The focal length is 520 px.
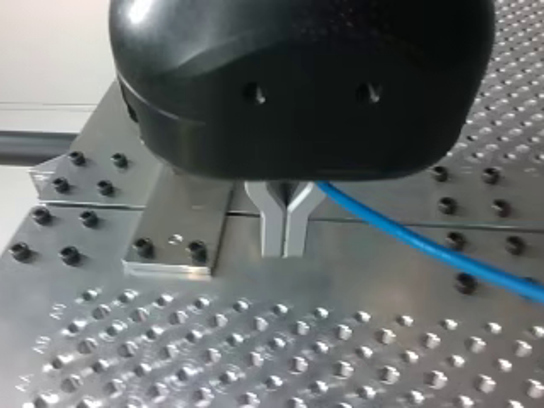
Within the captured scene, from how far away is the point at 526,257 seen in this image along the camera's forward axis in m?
0.282

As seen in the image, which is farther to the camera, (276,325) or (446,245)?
(446,245)

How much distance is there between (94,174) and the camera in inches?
13.58

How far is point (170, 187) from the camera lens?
12.80 inches

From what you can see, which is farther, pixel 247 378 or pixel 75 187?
pixel 75 187

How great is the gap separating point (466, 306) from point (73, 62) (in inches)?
62.43

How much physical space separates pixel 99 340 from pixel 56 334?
2.2 centimetres

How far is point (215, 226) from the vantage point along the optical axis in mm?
297

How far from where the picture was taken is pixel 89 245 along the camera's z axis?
294 millimetres

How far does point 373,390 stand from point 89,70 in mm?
1589

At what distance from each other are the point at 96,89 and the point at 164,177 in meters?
1.447

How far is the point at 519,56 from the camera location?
1.493ft

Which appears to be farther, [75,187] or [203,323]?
[75,187]

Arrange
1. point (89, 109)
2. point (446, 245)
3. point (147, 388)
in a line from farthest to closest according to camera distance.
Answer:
point (89, 109), point (446, 245), point (147, 388)

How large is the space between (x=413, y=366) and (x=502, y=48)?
1.129 ft

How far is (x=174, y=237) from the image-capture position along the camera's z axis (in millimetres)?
293

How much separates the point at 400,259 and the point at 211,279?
0.102 meters

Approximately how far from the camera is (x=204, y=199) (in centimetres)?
31.6

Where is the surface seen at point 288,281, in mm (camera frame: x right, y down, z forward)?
(8, 41, 271)

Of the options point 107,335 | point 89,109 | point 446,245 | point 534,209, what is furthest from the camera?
point 89,109

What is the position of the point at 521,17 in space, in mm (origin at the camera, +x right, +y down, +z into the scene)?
(238, -178, 516)

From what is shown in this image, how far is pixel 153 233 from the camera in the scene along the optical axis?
294 millimetres

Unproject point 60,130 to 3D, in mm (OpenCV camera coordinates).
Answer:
(-672, -235, 1620)
